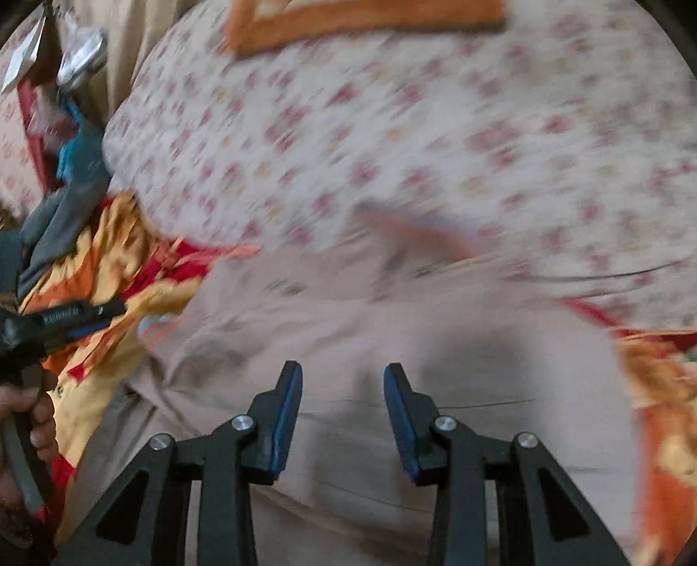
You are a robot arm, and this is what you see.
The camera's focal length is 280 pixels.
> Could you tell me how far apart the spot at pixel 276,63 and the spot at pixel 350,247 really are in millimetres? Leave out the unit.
283
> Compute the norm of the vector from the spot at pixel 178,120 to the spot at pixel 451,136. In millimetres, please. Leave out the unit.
468
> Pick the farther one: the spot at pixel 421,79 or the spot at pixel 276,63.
spot at pixel 276,63
